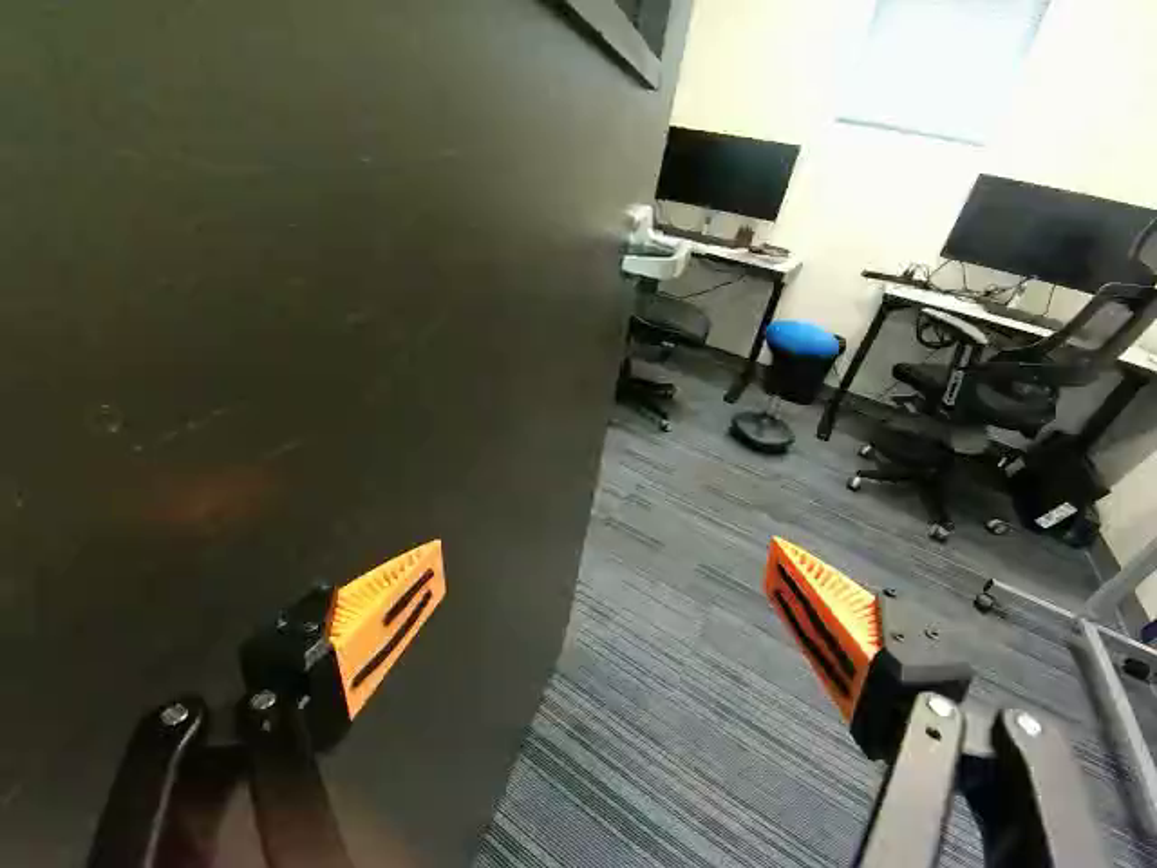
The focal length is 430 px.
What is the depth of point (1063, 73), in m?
1.76
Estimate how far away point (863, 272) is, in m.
2.26
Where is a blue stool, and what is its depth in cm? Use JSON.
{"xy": [805, 351], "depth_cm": 180.2}
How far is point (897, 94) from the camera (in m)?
2.04
